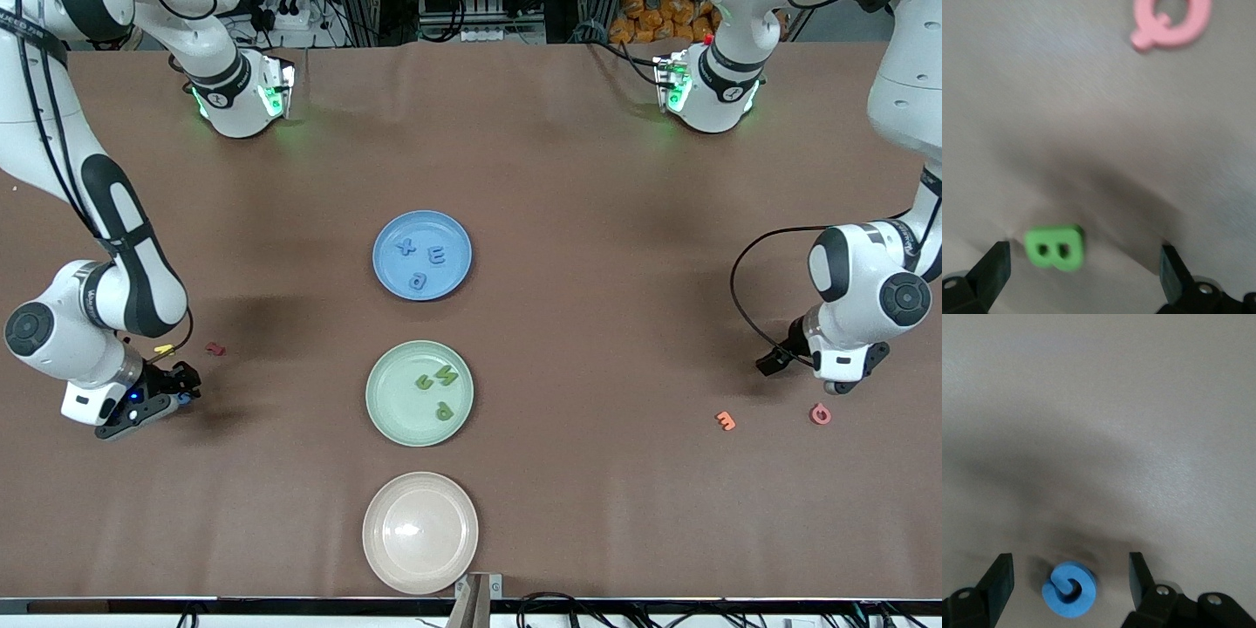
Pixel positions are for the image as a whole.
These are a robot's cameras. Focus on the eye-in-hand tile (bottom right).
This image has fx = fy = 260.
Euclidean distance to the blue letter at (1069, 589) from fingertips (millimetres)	16
